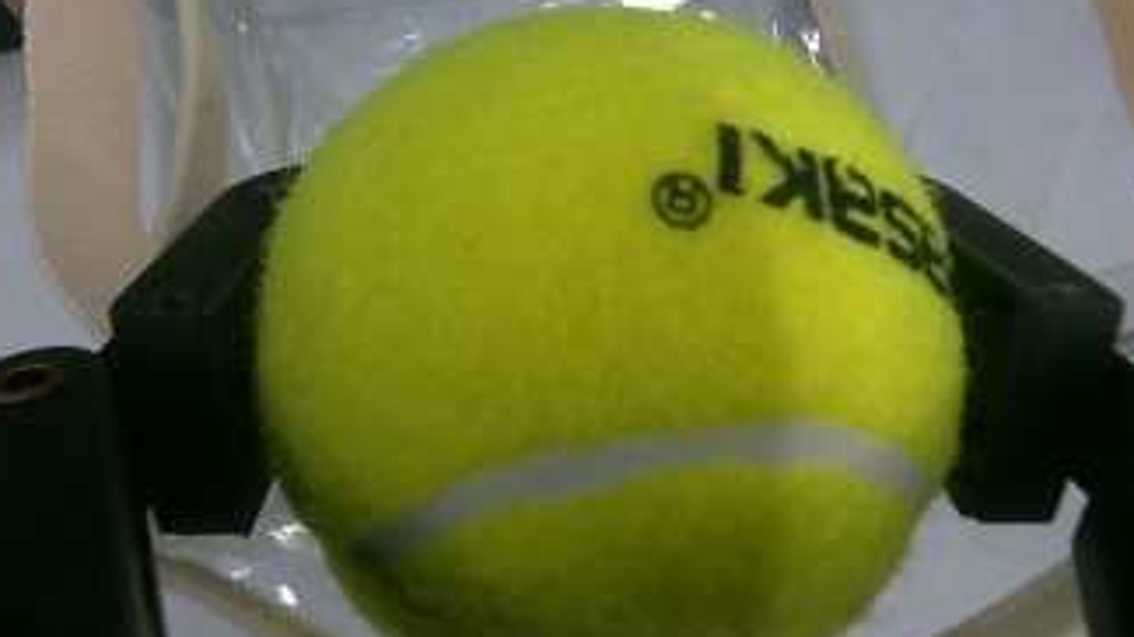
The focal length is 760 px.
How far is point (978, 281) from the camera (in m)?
0.080
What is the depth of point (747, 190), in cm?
6.2
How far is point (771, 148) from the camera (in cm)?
6.5
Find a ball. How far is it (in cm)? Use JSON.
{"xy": [607, 337], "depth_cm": 5.8}
